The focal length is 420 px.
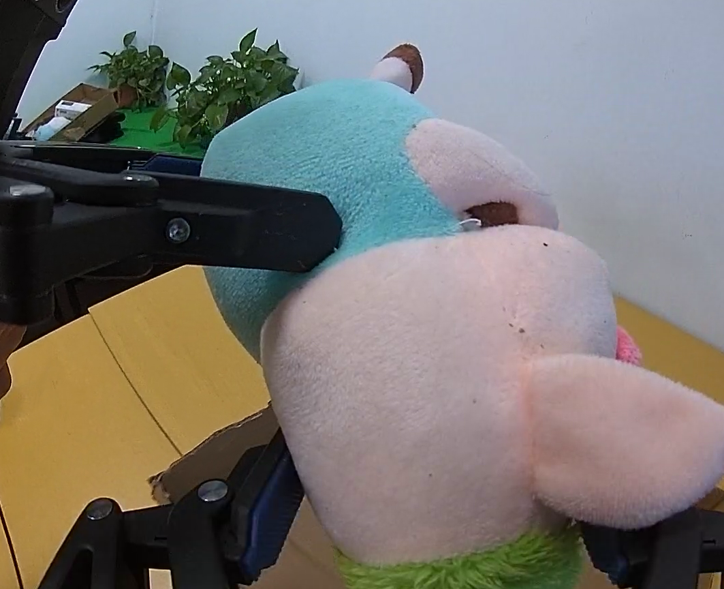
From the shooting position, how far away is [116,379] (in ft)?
1.53

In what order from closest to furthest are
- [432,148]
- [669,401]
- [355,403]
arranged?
[669,401], [355,403], [432,148]

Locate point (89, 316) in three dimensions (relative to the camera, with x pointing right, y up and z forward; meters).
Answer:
(-0.426, -0.033, 0.548)

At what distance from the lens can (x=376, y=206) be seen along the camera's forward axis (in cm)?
9.8

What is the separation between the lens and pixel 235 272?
0.11 meters

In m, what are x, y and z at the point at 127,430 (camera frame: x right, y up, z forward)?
(-0.275, -0.151, 0.408)

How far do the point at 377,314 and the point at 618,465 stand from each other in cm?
5.4

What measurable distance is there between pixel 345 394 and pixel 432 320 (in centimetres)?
2.3

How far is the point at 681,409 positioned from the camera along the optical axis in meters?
0.06

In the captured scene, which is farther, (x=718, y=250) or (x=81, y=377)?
(x=718, y=250)

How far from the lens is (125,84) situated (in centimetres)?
163.3

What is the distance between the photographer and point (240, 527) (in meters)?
0.07

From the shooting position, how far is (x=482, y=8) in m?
0.72

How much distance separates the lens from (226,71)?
1069 mm

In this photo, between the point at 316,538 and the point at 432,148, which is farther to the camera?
the point at 316,538

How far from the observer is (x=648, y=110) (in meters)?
0.59

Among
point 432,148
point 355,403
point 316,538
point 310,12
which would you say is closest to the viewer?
point 355,403

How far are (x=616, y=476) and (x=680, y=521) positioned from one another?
0.062 ft

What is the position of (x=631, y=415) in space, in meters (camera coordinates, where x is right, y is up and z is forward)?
(0.046, -0.022, 0.060)

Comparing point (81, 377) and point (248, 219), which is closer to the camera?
point (248, 219)

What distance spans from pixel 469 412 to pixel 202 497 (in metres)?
0.06
